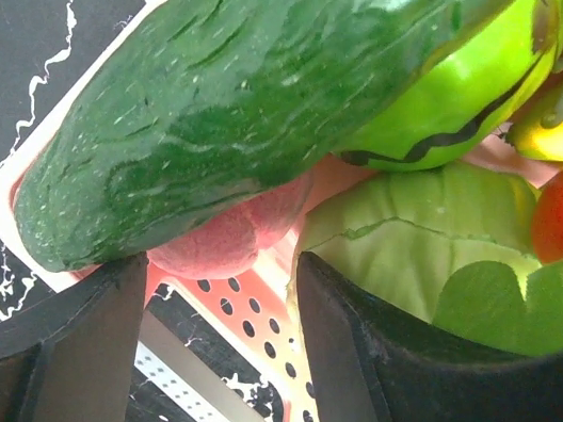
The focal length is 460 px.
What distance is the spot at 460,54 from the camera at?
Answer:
10.3 centimeters or so.
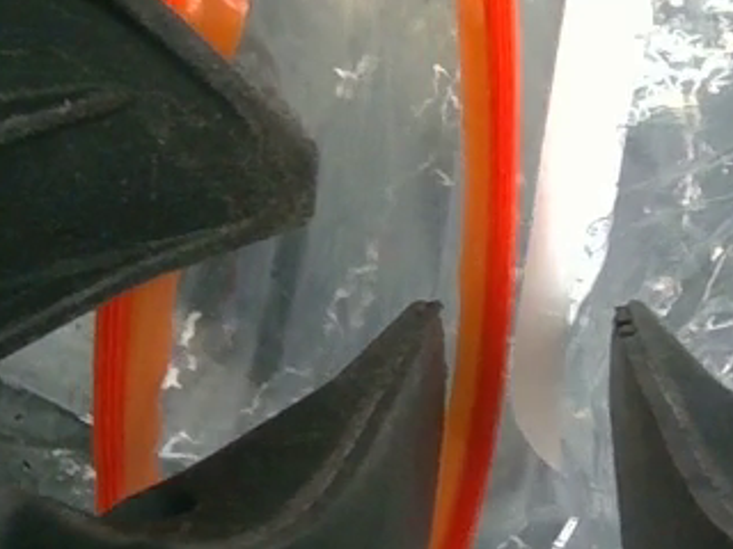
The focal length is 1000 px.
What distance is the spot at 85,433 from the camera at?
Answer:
32.4 centimeters or so.
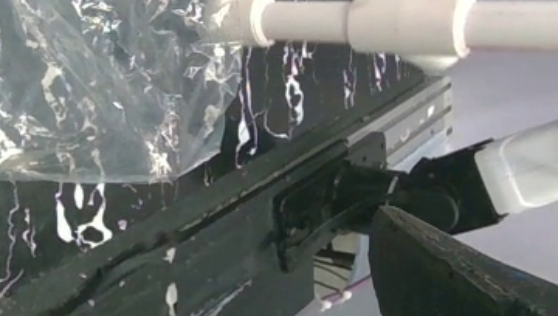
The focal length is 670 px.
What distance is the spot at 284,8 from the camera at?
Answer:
45.2 centimeters or so.
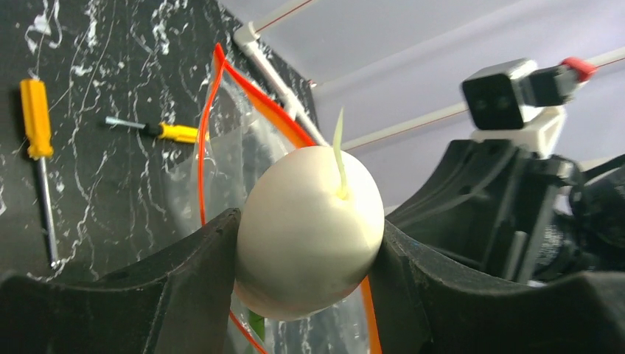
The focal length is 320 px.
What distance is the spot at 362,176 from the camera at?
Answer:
11.1 centimeters or so.
